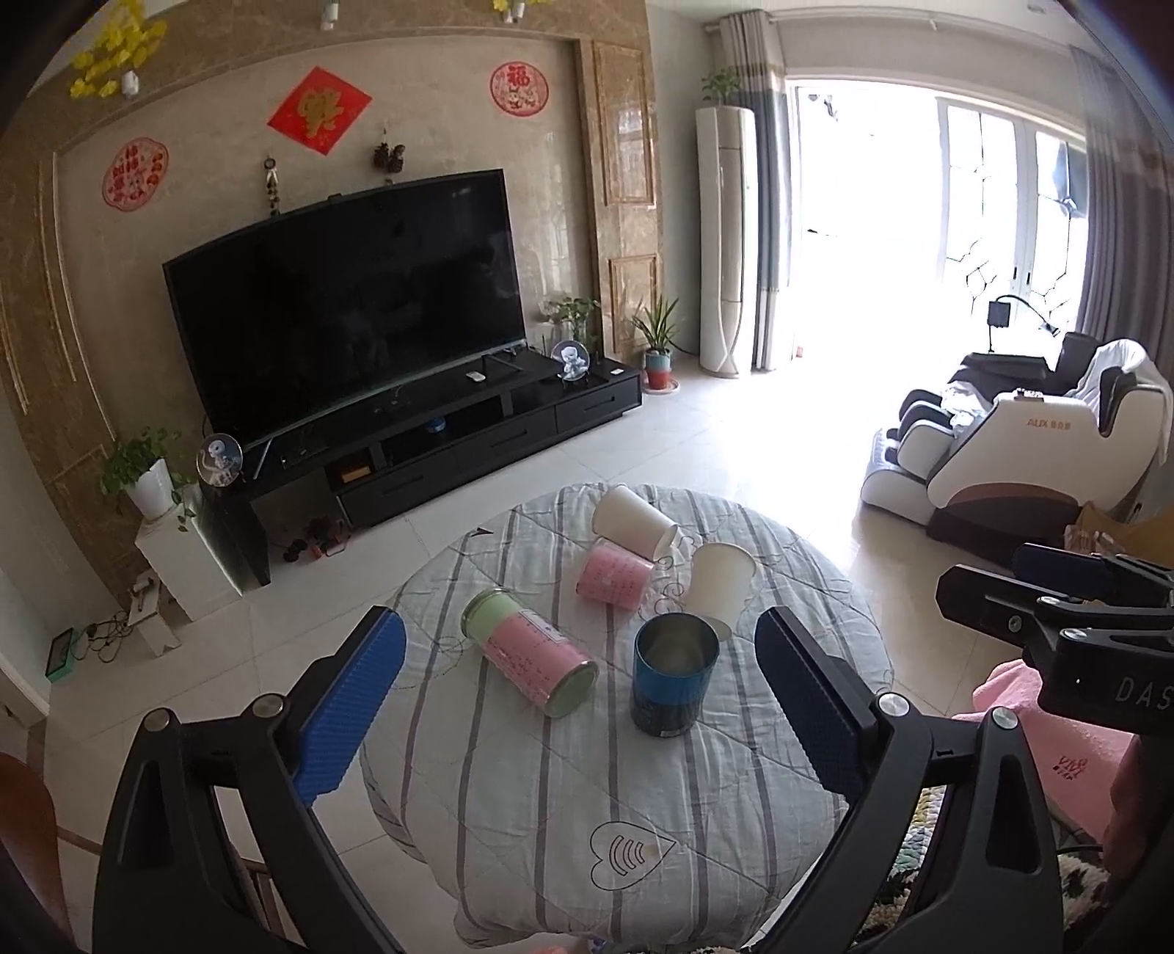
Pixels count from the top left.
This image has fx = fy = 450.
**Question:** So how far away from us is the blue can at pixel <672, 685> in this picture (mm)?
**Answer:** About 313 millimeters.

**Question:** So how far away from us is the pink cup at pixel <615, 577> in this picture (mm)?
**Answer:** About 470 millimeters.

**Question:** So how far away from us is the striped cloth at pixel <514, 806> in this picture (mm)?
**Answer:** About 313 millimeters.

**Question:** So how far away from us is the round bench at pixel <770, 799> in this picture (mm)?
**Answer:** About 293 millimeters.

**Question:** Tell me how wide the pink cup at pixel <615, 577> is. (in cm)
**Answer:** About 7.0 centimeters.

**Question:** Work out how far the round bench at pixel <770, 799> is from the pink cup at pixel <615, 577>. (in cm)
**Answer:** roughly 27.8 centimeters

